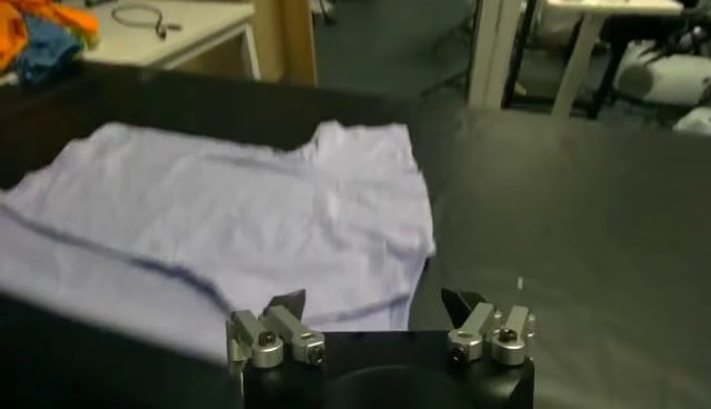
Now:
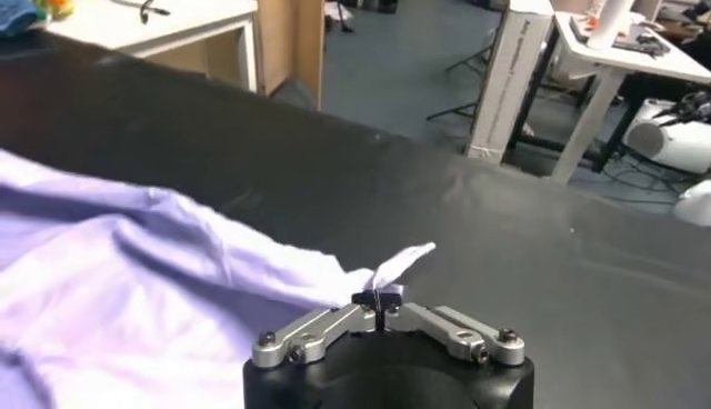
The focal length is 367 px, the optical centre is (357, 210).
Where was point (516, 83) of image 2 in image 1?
[502, 45]
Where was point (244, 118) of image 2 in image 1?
[277, 103]
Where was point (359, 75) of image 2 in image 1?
[349, 62]
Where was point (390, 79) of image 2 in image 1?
[380, 62]
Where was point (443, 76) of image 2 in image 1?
[431, 51]
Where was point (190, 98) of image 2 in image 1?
[226, 94]
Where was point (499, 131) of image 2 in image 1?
[492, 91]
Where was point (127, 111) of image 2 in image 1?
[179, 112]
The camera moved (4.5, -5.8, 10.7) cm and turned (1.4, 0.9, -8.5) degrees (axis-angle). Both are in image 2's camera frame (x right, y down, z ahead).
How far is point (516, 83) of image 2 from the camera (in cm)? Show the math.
Match in image 1: (502, 45)
Lens distortion: small
Corrected for the turn = (502, 45) rotated by (-1.4, -0.9, 8.5) degrees = (516, 79)
Parallax in y = 79 - 83 = -4 px, too small to triangulate
Depth by eye ≈ 109.3 cm
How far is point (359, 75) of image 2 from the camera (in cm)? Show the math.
Match in image 1: (349, 62)
Lens distortion: small
Corrected for the turn = (349, 62) rotated by (-1.4, -0.9, 8.5) degrees = (364, 72)
Parallax in x = 364 - 359 = 5 px, too small to triangulate
Depth by eye ≈ 298.2 cm
